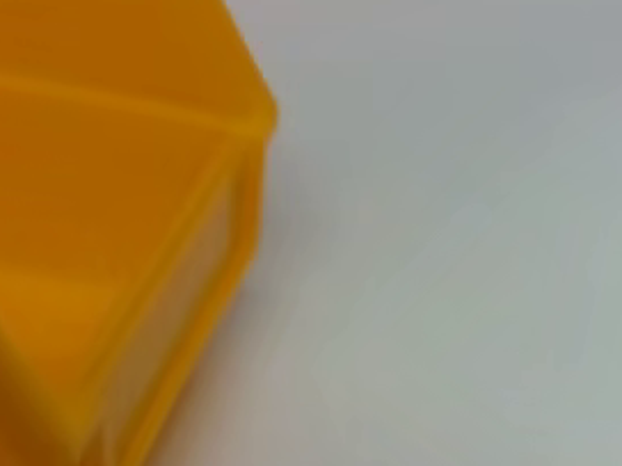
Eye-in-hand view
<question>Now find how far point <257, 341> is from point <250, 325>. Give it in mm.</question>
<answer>7</answer>
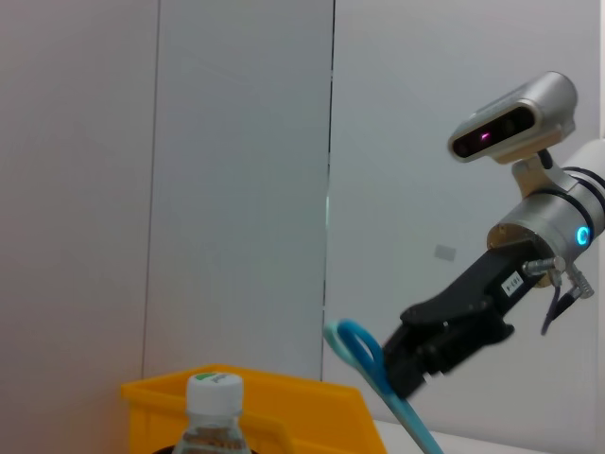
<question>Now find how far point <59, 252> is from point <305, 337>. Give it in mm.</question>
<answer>480</answer>
